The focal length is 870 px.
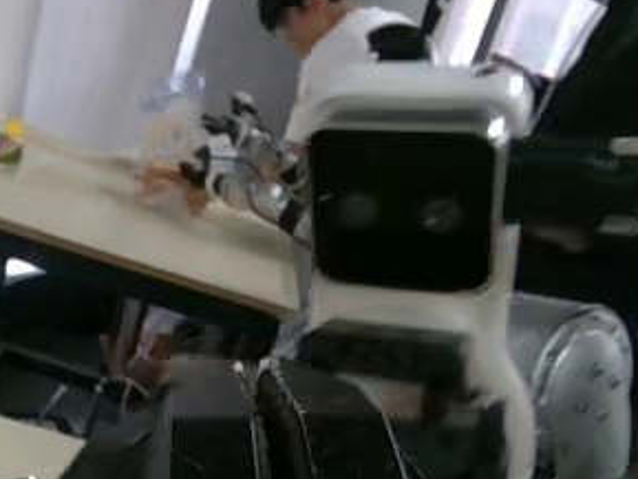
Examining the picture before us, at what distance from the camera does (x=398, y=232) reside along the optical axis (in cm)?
19.8

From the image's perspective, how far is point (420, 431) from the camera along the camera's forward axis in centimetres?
20.5

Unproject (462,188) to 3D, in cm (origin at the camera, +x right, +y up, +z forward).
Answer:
(2.9, 1.0, 19.1)

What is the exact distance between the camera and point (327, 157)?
194 mm

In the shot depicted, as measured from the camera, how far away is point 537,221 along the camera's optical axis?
198 millimetres

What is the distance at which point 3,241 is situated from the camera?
1.23 metres

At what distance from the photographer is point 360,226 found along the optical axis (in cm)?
19.9

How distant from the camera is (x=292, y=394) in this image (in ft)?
0.26

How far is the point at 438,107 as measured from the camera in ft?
0.63

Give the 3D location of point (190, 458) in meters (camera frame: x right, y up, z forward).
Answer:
(-0.010, -0.018, 0.068)

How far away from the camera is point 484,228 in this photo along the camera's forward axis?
19.4cm

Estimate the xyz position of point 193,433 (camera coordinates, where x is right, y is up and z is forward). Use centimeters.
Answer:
(-1.1, -1.6, 7.1)
